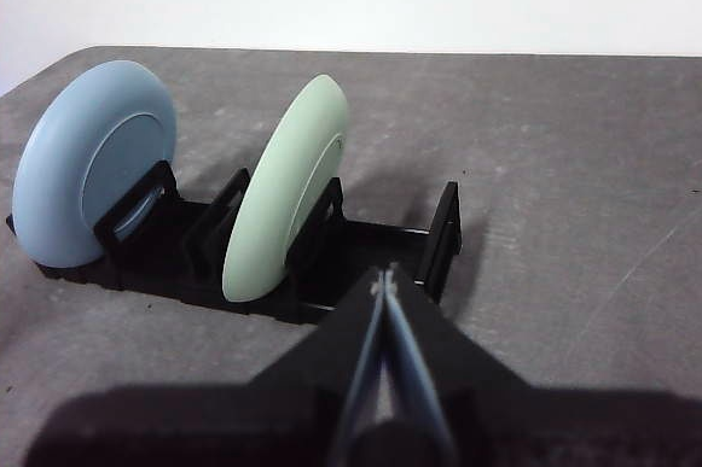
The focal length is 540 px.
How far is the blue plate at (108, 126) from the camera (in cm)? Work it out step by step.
Physical size ≈ 18.4 cm
Edges: (24, 250), (153, 73)
Size in the image = √((153 - 24)² + (250 - 73)²) = 219 px
Distance = focal length × physical size / size in the image = 540 × 18.4 / 219 = 45.4 cm
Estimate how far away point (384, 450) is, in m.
0.104
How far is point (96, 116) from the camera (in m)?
0.435
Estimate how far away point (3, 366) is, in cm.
46.5
